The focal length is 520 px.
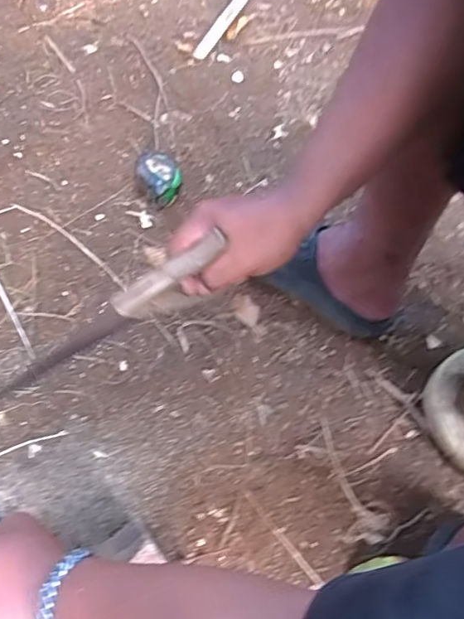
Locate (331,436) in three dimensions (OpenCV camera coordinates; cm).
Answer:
(11.5, 16.3, 66.8)

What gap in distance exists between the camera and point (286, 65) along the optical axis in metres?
1.058

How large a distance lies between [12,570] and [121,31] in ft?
3.346

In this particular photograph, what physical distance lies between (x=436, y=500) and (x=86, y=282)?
1.740ft

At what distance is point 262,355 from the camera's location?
2.356 feet

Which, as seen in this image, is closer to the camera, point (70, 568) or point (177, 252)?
point (70, 568)

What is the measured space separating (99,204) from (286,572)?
0.592 m

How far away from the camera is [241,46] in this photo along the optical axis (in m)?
1.072

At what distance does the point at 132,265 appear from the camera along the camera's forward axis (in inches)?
30.23

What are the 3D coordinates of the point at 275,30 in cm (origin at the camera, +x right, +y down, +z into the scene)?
(6.4, -52.9, 111.4)

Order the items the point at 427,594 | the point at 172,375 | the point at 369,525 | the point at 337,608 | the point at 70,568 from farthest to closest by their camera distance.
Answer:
the point at 172,375 → the point at 369,525 → the point at 70,568 → the point at 337,608 → the point at 427,594

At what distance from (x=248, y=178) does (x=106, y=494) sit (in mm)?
550

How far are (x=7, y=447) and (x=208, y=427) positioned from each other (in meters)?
0.257

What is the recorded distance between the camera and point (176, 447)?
631 mm

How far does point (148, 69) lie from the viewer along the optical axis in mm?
1004

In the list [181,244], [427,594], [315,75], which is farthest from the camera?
[315,75]

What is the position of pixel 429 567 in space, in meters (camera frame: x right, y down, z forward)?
(0.070, 0.096, 0.199)

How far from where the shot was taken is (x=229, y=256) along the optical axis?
0.453m

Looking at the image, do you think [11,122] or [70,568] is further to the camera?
[11,122]

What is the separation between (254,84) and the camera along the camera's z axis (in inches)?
40.02

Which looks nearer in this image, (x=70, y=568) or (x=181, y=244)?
(x=70, y=568)

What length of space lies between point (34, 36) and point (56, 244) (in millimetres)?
511

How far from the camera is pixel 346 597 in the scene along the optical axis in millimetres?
213
